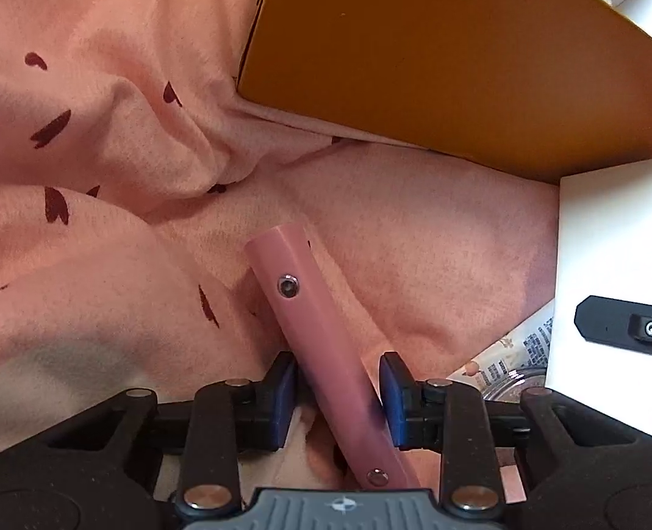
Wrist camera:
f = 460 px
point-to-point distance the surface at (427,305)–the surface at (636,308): 4 in
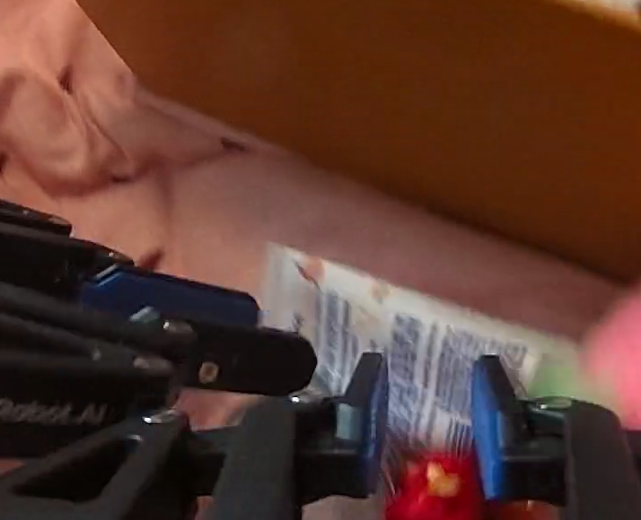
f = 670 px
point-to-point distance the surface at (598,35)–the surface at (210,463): 3 in
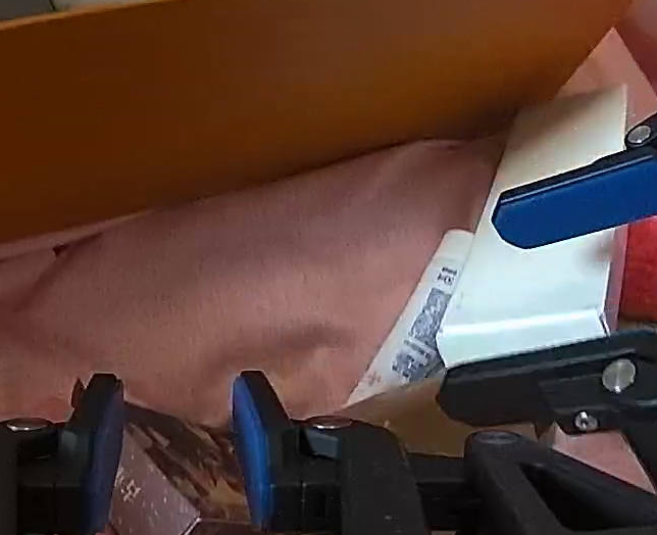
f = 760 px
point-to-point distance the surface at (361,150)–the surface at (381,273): 2 in
